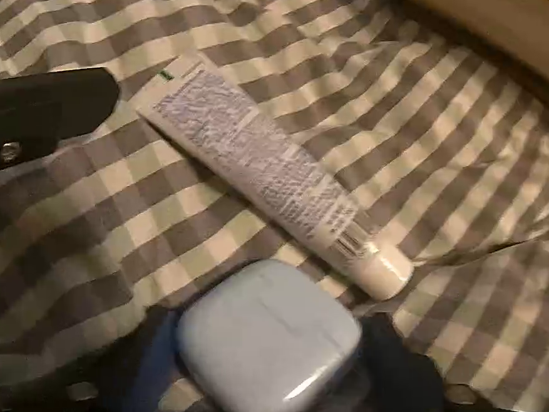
Q1. Say which is nearer to the lens: the white tube at (190, 103) or the grey-and-white checked quilt at (482, 176).
A1. Of the two, the white tube at (190, 103) and the grey-and-white checked quilt at (482, 176), the one nearest the camera is the white tube.

Q2. Would the white tube at (190, 103) go between two walls 5 centimetres apart?
A2. Yes.

Q3. What's the distance between the grey-and-white checked quilt at (482, 176) and the white tube at (190, 103)?
A3. The vector from the grey-and-white checked quilt at (482, 176) to the white tube at (190, 103) has a length of 12.7 centimetres.

